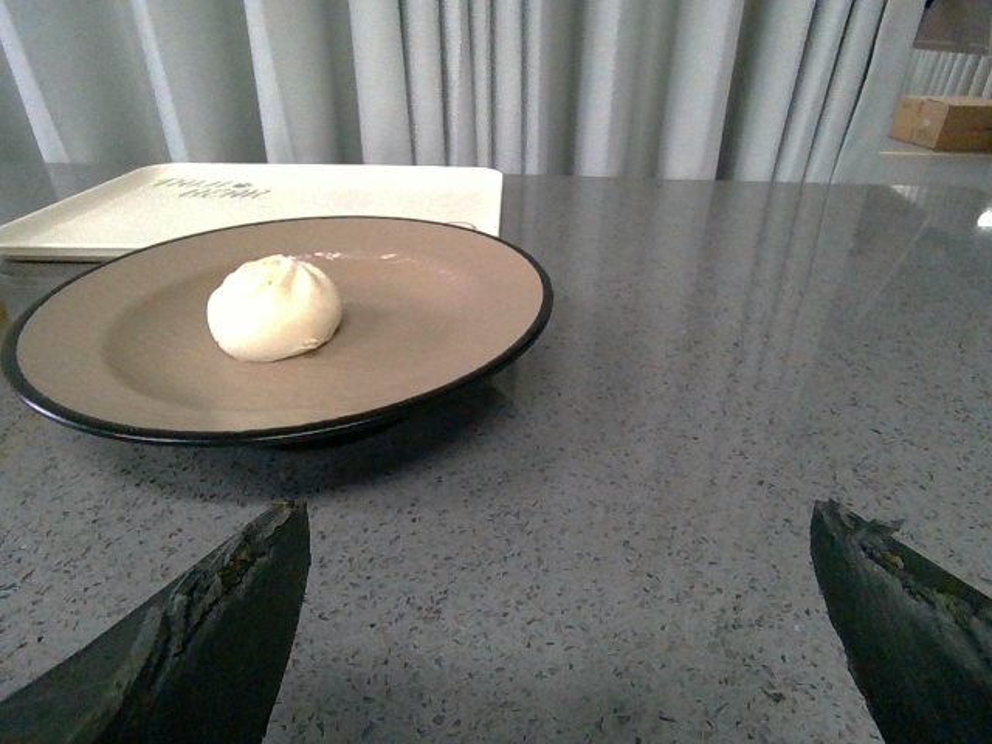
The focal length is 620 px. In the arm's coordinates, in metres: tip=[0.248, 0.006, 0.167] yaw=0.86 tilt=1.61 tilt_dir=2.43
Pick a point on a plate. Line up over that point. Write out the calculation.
Plate: pixel (115, 355)
Going straight down, the gripper lands: below the picture
Offset right in the picture ≈ -0.168 m
Offset up in the picture ≈ 0.152 m
Picture right, in the arm's axes = (cos(yaw), sin(yaw)) = (cos(0.86), sin(0.86)) = (0.652, 0.758)
Picture up, in the arm's axes = (-sin(yaw), cos(yaw)) = (-0.758, 0.652)
Move = offset right * picture right + offset up * picture up = -0.168 * (0.652, 0.758) + 0.152 * (-0.758, 0.652) = (-0.225, -0.028) m
Target = tip + move = (0.248, 0.006) + (-0.225, -0.028) = (0.023, -0.022) m
Distance to move = sqrt((-0.225)^2 + (-0.028)^2) = 0.227 m
Lined up before moving (within 0.02 m)? 0.227 >= 0.02, so no
